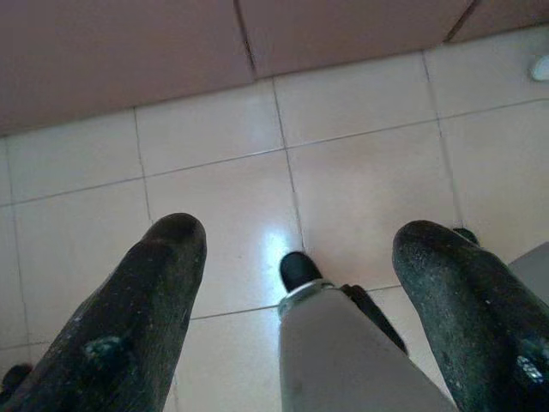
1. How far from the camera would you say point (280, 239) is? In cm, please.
66.1 centimeters
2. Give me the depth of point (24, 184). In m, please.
0.742 meters
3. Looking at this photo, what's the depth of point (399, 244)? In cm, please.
9.9 centimeters
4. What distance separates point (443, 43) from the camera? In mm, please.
629 millimeters
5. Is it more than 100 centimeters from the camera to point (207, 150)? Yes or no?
no
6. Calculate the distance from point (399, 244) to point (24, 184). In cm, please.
87.0 centimeters
